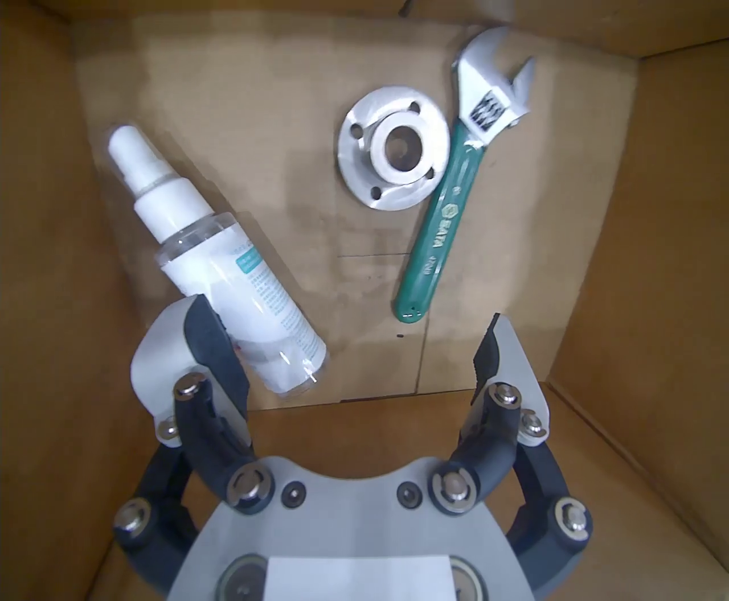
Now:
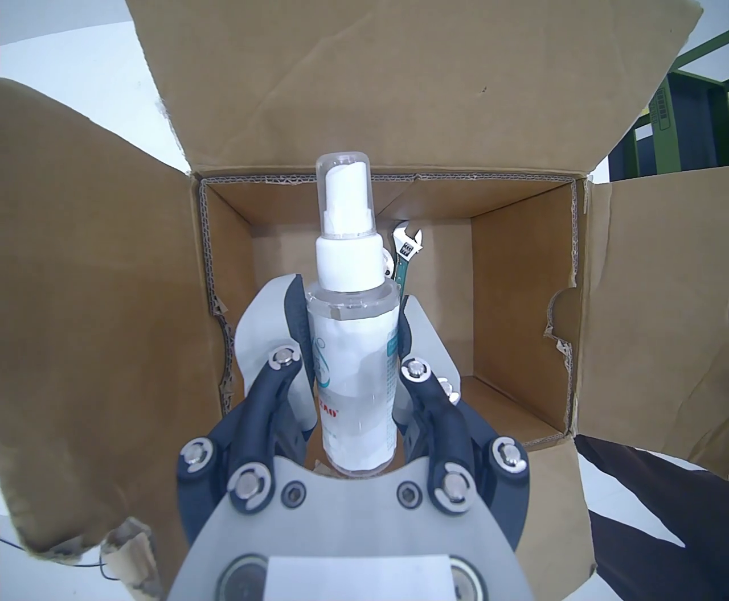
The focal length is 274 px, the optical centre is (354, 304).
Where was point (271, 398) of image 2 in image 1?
on the gripper
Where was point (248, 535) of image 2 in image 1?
on the gripper
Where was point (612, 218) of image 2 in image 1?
out of view
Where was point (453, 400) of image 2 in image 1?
on the gripper
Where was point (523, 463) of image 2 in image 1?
on the gripper
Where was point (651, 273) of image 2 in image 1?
out of view
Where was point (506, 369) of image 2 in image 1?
[639, 410]
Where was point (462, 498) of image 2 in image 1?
on the gripper
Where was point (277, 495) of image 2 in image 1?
on the gripper
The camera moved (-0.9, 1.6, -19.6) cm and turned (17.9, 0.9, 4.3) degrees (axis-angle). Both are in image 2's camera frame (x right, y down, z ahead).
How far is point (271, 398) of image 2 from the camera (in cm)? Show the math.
In image 1: it moves with the camera, so can't triangulate
Estimated depth: about 8.0 cm
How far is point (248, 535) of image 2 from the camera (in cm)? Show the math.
In image 1: it moves with the camera, so can't triangulate
Estimated depth: about 5.0 cm
